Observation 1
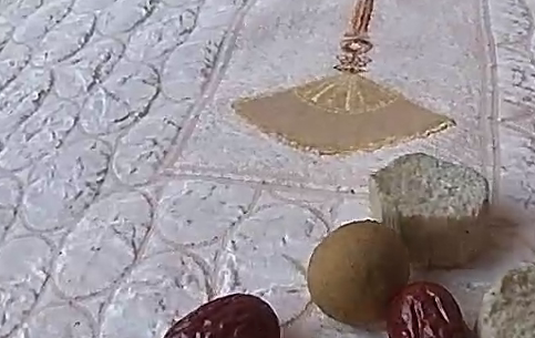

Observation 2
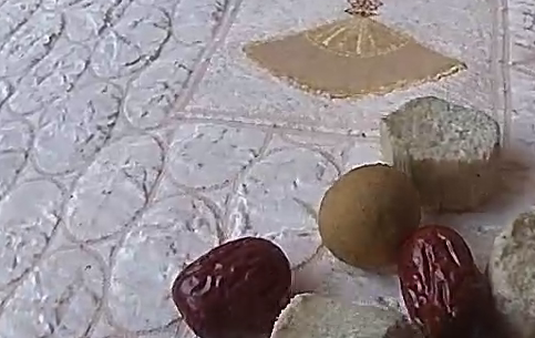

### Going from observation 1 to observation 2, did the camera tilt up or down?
down

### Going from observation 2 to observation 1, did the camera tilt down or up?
up

